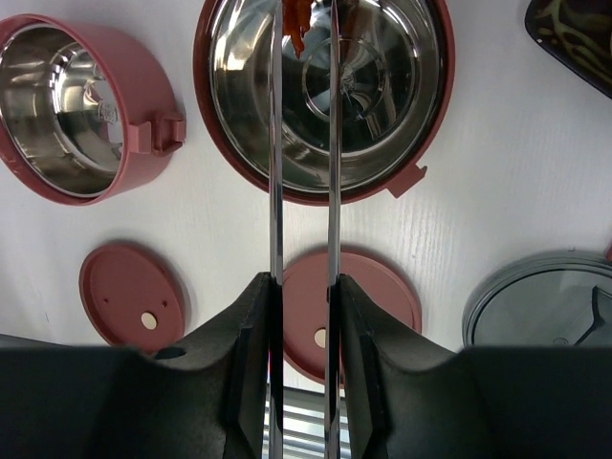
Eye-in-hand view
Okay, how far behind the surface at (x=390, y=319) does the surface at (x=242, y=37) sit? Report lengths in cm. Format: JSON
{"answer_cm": 12.6}
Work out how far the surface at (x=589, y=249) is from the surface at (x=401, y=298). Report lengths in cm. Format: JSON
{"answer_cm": 14.8}
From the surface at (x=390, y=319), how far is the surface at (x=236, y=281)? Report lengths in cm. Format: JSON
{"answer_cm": 30.3}
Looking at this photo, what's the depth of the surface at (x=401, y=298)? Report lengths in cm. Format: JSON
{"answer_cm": 33.3}
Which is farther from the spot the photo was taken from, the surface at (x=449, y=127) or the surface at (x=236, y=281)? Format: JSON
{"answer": "surface at (x=236, y=281)"}
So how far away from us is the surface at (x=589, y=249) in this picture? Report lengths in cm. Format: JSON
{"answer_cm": 28.0}
